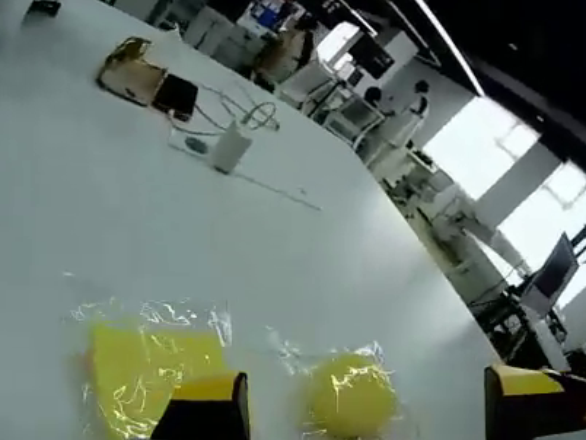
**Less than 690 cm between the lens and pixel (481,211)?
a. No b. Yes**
b. Yes

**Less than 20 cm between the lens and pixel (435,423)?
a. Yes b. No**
b. No

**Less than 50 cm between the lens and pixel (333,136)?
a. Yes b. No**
b. No

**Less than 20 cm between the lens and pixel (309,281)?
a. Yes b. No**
b. No

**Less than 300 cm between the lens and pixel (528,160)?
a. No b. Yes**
a. No

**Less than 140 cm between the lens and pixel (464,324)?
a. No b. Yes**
b. Yes

